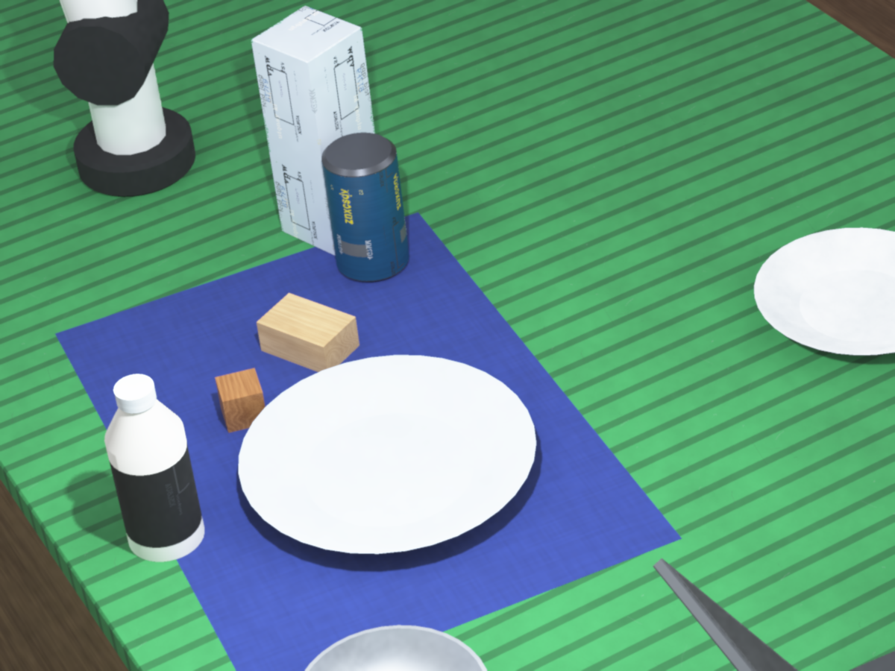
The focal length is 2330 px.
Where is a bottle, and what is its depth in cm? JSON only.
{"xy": [153, 474], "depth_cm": 176.7}
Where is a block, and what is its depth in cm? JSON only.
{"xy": [308, 333], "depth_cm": 198.2}
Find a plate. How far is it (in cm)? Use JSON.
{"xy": [387, 454], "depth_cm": 189.3}
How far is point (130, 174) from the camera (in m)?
2.202
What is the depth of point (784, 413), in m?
1.896
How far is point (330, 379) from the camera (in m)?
1.947
